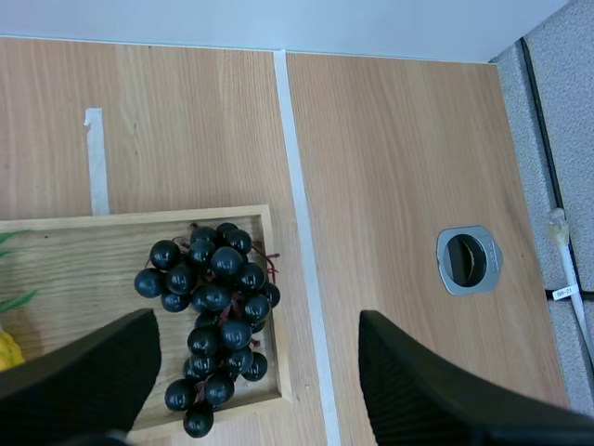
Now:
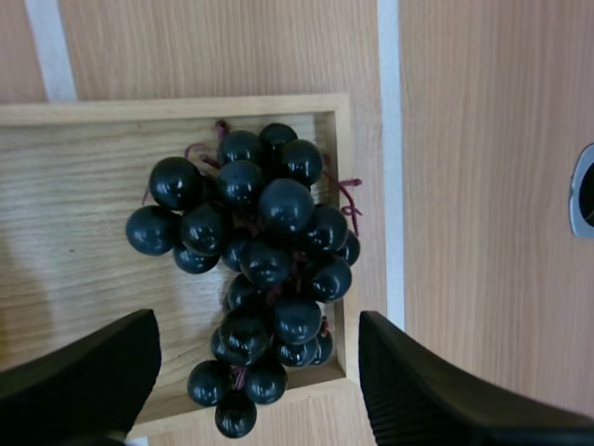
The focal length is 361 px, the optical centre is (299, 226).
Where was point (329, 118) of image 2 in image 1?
[258, 219]
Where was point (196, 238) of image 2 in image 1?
[175, 282]
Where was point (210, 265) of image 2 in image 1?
[183, 306]
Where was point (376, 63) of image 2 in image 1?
[289, 188]
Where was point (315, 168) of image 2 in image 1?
[246, 244]
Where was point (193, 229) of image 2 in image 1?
[174, 277]
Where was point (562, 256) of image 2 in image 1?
[444, 309]
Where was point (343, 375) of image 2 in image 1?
[280, 395]
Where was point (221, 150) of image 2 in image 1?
[192, 237]
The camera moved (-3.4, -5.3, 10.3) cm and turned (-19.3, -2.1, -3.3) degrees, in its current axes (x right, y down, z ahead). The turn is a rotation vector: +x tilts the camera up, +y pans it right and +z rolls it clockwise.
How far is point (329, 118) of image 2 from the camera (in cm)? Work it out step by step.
Match in image 1: (258, 219)
Lens distortion: small
Corrected for the turn = (258, 219) rotated by (19.3, 2.1, 3.3) degrees = (273, 90)
Parallax in x = 273 - 329 = -56 px
Pixels from centre = 273 - 299 = -26 px
Depth = (focal length * move right - pixels from centre * move ahead) / parallax = (361 * (-3.4) - (-26) * 10.3) / (-56) = (-1227.4 - (-267.8)) / (-56) = -959.6 / (-56) = 17.1 cm
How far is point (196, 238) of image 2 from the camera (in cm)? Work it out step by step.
Match in image 1: (175, 282)
Lens distortion: small
Corrected for the turn = (175, 282) rotated by (19.3, 2.1, 3.3) degrees = (189, 152)
Parallax in y = 152 - 238 = -86 px
Pixels from centre = 152 - 226 = -74 px
Depth = (focal length * move down - pixels from centre * move ahead) / parallax = (361 * (-5.3) - (-74) * 10.3) / (-86) = (-1913.3 - (-762.2)) / (-86) = -1151.1 / (-86) = 13.4 cm
